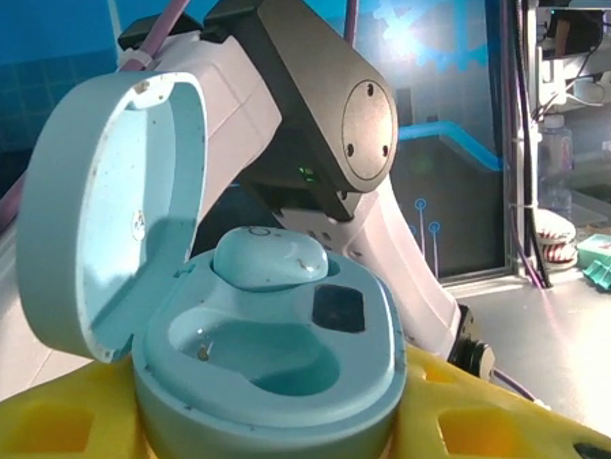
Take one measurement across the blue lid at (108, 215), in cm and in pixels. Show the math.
Physical size ≈ 4.0 cm
Endpoints: (85, 355), (132, 73)
Size in pixels = √((132 − 85)² + (355 − 73)²) = 286 px
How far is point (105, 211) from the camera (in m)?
0.08
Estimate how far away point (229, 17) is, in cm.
21.0
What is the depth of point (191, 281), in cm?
8.7
